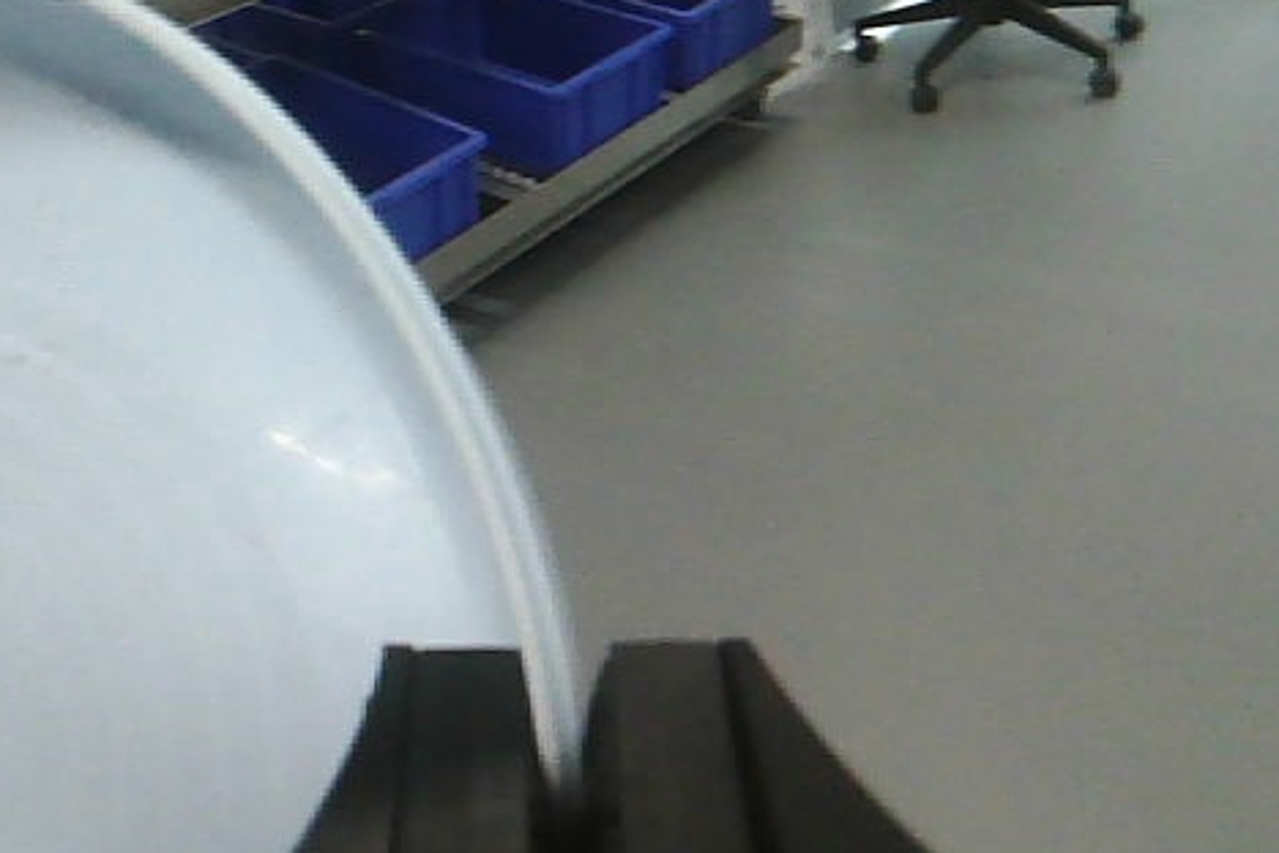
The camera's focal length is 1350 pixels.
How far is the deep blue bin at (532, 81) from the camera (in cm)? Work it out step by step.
Real size ~ 50.3 cm
Edges: (366, 37), (649, 113)
Size in pixels = sqrt((649 - 366)**2 + (113 - 37)**2) = 293 px
Distance from the camera = focal length * real size / size in pixels = 1350 * 50.3 / 293 = 231.8 cm
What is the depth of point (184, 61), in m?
0.149
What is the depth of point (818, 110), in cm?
286.5
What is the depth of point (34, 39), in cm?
16.9
